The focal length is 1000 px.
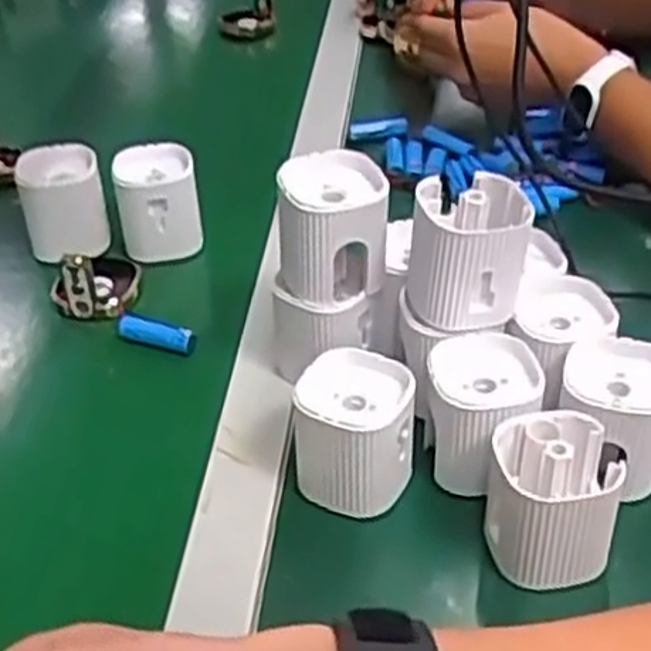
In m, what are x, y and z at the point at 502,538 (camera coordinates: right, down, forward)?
(0.084, 0.100, 0.467)

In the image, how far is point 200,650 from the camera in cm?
33.0

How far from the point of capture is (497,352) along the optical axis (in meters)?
0.510

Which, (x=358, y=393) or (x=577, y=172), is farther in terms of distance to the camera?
(x=577, y=172)

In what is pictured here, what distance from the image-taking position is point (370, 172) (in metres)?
0.547

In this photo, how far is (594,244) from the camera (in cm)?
67.6

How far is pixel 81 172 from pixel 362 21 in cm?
48.2

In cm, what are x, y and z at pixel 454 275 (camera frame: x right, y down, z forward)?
(6.5, -2.5, 50.1)

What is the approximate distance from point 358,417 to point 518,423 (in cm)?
7.9

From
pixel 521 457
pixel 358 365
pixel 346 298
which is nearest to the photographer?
pixel 521 457

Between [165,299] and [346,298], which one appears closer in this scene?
[346,298]

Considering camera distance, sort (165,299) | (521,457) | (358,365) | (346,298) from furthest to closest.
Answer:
1. (165,299)
2. (346,298)
3. (358,365)
4. (521,457)

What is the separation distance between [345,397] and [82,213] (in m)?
0.300

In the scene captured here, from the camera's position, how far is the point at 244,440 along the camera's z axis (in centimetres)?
55.3

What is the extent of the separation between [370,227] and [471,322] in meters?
0.072

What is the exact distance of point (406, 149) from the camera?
2.739 ft

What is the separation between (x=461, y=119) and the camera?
0.925m

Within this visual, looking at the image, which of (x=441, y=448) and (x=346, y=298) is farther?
(x=346, y=298)

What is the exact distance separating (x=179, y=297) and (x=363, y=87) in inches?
16.19

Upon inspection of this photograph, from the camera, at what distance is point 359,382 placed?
1.648 ft

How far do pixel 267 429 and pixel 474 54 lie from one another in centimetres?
36.5

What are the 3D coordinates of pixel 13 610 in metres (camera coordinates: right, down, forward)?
(-0.221, 0.202, 0.708)

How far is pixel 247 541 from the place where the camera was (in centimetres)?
50.5
